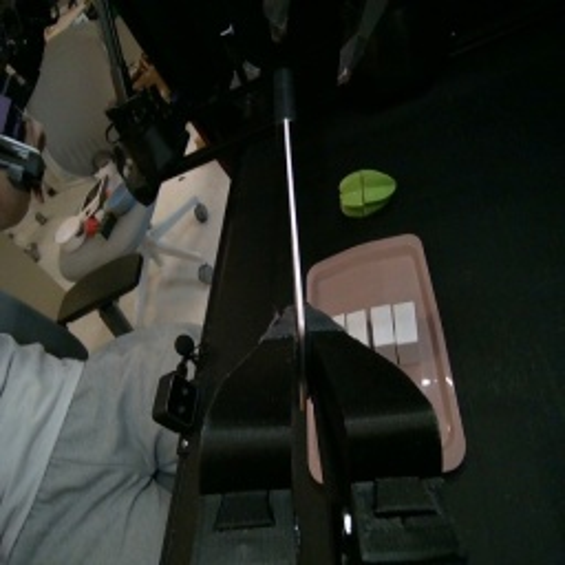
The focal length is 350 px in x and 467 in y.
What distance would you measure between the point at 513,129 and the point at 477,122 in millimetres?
45

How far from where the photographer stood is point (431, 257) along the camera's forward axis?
399mm

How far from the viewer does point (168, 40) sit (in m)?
0.69

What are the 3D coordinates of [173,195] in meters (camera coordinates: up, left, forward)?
(0.300, 0.521, 1.629)

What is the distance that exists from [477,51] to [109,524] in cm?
79.9

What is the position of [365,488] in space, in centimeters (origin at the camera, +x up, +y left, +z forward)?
(-3.3, -1.7, 7.3)

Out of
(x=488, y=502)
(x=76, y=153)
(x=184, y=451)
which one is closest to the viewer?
(x=488, y=502)

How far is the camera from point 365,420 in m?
0.08

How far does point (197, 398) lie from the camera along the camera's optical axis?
1.398 ft

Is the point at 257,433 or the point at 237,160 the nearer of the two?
the point at 257,433

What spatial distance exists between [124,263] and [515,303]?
68.0cm

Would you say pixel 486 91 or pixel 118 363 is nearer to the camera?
pixel 486 91

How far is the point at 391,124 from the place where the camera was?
542 millimetres

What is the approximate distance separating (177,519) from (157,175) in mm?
466

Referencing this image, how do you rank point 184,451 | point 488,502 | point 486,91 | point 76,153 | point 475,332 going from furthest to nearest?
point 76,153, point 486,91, point 184,451, point 475,332, point 488,502

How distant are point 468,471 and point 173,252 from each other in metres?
1.19

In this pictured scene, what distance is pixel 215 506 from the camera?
71 mm

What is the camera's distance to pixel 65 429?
57.0 centimetres

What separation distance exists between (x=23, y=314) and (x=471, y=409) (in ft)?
2.57

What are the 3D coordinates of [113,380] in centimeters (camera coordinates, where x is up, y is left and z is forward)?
(-13.2, 29.9, 60.6)

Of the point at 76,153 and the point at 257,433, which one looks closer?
the point at 257,433

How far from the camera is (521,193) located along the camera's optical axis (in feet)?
1.29

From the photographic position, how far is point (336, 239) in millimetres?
469
